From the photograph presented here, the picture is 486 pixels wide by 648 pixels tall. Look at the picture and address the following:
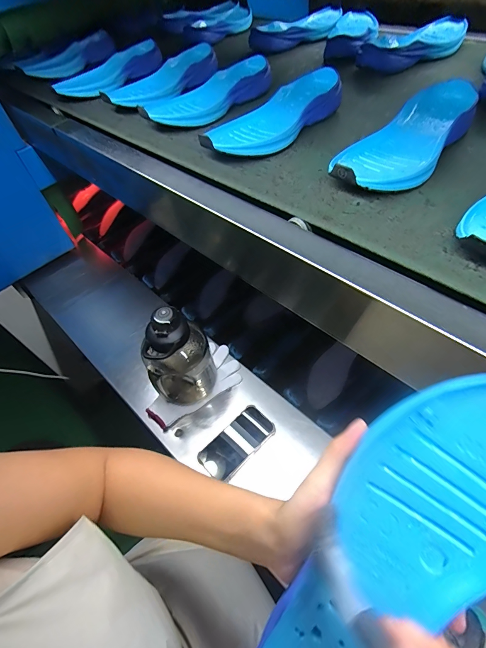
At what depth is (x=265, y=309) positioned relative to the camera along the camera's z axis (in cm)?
73.6

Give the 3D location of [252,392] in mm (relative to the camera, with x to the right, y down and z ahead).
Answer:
(19, 143, 695)

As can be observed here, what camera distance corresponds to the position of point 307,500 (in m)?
0.225

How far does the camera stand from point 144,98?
0.607m

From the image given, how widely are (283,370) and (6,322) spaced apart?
32.29 inches

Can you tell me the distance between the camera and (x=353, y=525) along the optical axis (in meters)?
0.217

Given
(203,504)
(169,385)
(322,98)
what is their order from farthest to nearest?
(169,385) → (322,98) → (203,504)

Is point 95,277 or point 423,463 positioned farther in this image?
point 95,277

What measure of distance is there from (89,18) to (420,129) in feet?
2.498

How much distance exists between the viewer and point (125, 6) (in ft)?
2.657

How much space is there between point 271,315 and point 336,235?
0.369m

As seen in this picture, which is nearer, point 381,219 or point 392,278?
point 392,278

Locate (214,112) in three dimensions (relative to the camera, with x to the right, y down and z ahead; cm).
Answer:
(-5.0, -36.5, 57.3)

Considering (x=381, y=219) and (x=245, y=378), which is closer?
(x=381, y=219)

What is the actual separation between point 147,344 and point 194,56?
1.858ft

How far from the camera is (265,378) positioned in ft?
2.527

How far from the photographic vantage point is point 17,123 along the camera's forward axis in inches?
27.08

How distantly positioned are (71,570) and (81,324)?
2.374 ft

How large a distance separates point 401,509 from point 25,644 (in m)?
0.215

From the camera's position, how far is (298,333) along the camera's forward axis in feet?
2.568

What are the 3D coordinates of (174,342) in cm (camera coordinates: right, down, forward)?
(-11.6, 3.1, 56.8)

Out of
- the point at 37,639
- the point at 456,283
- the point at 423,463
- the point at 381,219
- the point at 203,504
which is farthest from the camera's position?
the point at 381,219

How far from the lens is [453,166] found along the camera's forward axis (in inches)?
17.12
